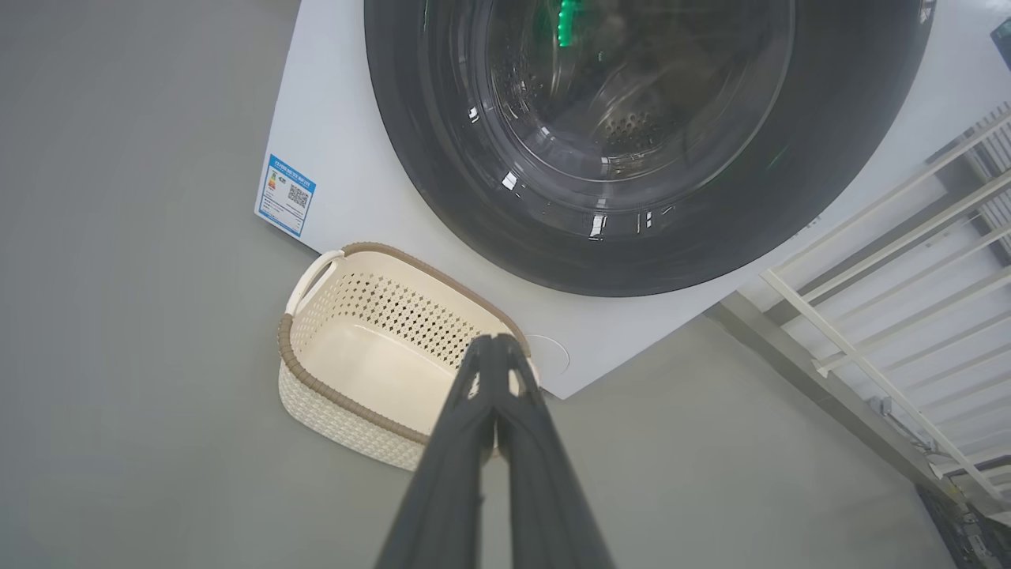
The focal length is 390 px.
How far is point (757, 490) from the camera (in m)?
0.857
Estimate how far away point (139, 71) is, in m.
0.572
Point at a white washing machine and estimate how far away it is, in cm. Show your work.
Pixel: (591, 148)
Opposite edges: (257, 199), (873, 199)
Size in pixels = 873 - 257 = 616 px
Actual size ≈ 73.3 cm
Distance from the camera = focal length · actual size / size in pixels = 390 · 73.3 / 616 = 46.4 cm
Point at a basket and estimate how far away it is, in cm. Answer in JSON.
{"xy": [377, 330], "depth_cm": 56.0}
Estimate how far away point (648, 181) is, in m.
0.430
